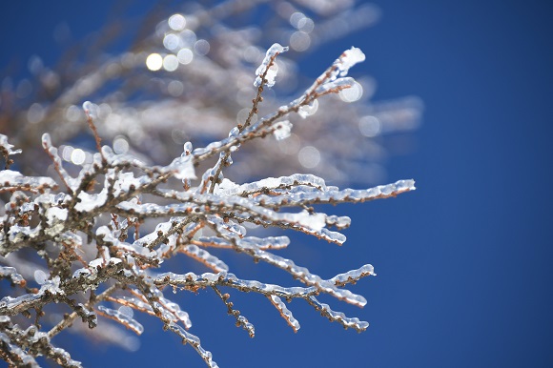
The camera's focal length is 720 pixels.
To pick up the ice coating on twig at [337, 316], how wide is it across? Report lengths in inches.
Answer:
0.3 in
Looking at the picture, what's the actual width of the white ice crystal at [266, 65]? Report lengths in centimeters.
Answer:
1.4 cm
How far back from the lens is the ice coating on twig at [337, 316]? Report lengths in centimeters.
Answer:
60.3 cm
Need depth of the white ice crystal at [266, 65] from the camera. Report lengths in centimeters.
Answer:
58.8 cm
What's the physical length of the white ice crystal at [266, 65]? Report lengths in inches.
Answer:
1.5 in
